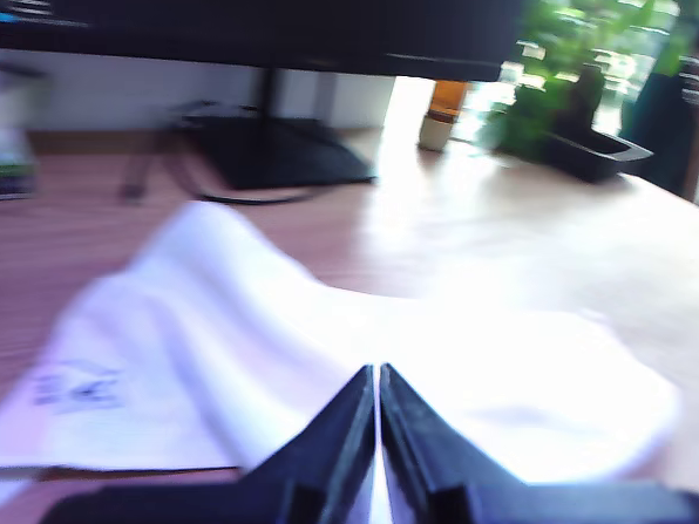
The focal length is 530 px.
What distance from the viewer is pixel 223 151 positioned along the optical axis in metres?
0.54

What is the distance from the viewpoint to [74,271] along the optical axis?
0.35 metres

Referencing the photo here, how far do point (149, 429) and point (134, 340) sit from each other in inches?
2.58

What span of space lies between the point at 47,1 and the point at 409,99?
0.49 meters

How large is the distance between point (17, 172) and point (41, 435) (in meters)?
0.24

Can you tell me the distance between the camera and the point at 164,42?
0.45m

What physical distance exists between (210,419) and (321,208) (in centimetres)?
26.5

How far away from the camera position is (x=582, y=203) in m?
0.66

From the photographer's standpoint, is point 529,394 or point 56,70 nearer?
point 529,394

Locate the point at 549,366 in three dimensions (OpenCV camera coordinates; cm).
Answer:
(13.9, 7.3, 36.8)

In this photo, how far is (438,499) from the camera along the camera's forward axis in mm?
69

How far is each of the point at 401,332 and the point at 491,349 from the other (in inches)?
2.58

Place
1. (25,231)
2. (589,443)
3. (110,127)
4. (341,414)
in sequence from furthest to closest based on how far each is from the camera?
1. (110,127)
2. (25,231)
3. (589,443)
4. (341,414)

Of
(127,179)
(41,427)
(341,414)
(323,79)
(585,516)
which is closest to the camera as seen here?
(585,516)

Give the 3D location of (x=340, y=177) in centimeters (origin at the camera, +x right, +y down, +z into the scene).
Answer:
(-0.9, -8.8, 55.2)

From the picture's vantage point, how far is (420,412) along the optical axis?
0.10m

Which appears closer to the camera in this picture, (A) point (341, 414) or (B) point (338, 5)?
(A) point (341, 414)

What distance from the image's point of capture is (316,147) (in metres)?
0.61

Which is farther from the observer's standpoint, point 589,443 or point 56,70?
point 56,70

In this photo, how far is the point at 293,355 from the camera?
0.32 metres

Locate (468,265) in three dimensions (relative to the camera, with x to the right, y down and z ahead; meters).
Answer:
(0.105, 0.003, 0.465)

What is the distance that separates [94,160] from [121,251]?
15.5cm

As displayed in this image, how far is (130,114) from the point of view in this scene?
569 millimetres
